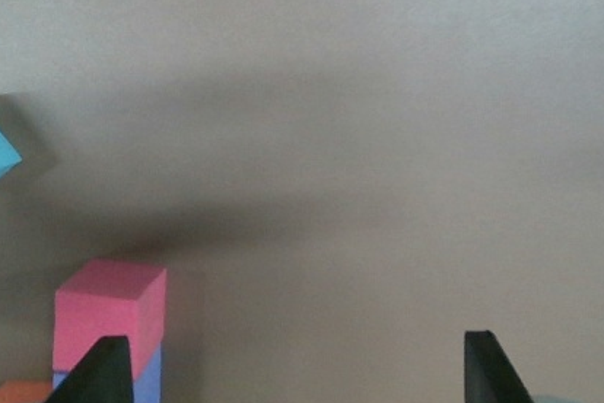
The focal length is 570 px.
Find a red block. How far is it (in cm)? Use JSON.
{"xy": [115, 298], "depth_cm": 37.8}
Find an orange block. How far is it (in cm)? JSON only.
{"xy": [18, 394], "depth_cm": 44.5}
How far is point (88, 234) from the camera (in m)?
0.434
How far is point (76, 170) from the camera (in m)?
0.425
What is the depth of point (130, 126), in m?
0.418
